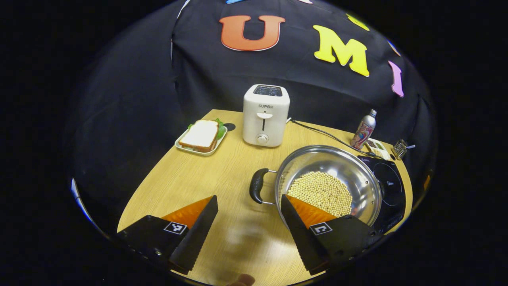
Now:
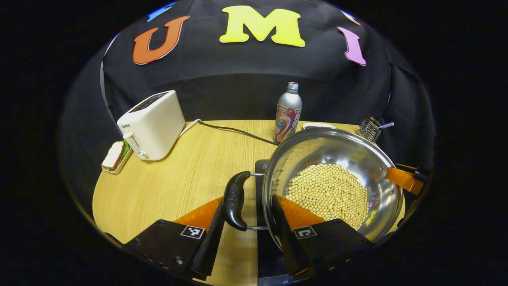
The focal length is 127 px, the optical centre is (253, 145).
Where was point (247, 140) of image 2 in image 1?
[336, 142]
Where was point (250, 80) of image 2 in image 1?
[331, 95]
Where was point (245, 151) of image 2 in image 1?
hidden
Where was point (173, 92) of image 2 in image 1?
[283, 88]
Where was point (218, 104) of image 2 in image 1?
[302, 108]
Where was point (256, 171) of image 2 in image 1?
hidden
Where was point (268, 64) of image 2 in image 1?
[345, 86]
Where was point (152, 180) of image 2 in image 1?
[272, 164]
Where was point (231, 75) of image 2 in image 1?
[319, 87]
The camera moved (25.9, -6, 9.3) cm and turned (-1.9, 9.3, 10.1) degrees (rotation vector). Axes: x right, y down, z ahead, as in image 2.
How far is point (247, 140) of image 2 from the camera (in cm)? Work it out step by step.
In image 1: (336, 142)
Lens distortion: too large to triangulate
Depth by eye ~ 36.6 cm
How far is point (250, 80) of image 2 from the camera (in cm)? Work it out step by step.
In image 1: (331, 95)
Lens distortion: too large to triangulate
Depth by eye ~ 44.9 cm
